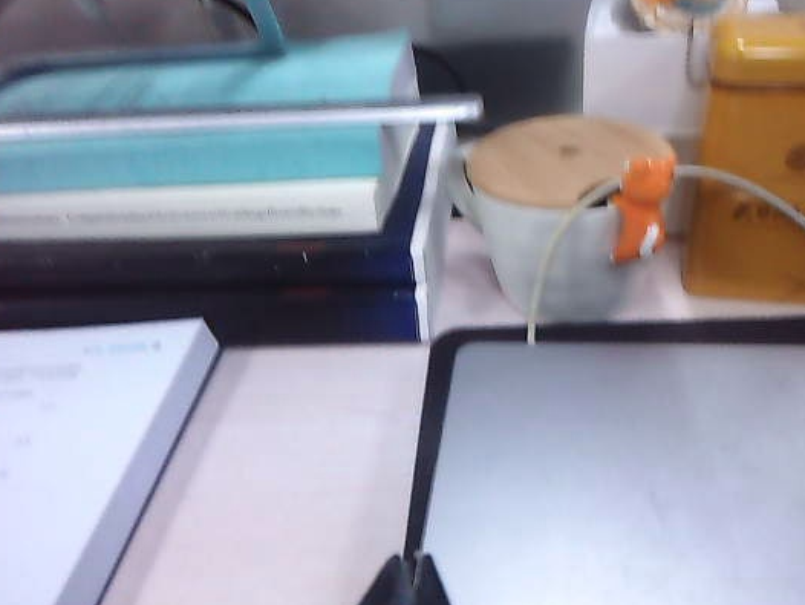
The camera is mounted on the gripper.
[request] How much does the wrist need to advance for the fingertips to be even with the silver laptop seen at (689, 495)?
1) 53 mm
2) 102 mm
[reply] 2) 102 mm
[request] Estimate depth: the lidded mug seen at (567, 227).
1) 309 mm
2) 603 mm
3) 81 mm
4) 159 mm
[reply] 1) 309 mm
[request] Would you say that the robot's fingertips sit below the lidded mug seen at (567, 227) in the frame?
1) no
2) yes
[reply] 2) yes
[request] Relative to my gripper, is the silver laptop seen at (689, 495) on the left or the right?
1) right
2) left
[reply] 1) right
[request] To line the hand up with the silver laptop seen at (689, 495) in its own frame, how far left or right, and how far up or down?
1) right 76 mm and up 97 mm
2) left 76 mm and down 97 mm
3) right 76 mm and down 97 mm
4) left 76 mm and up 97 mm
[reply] 3) right 76 mm and down 97 mm
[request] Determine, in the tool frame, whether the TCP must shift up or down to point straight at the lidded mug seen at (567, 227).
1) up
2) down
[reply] 2) down
